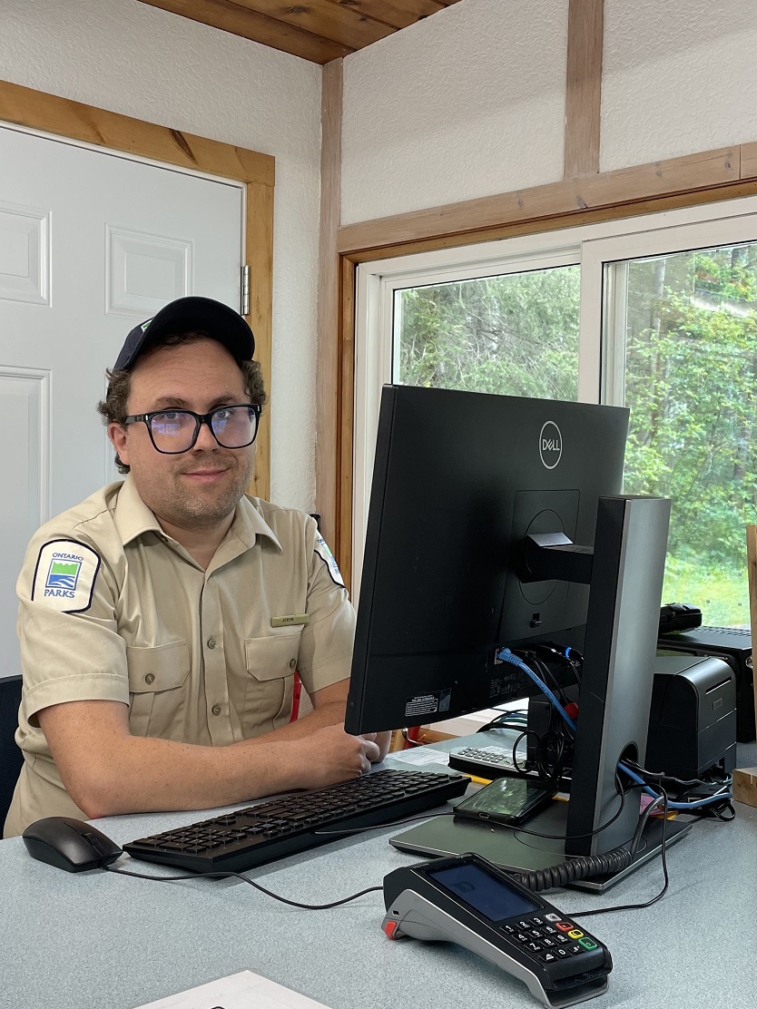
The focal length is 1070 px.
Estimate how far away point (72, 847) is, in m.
1.158
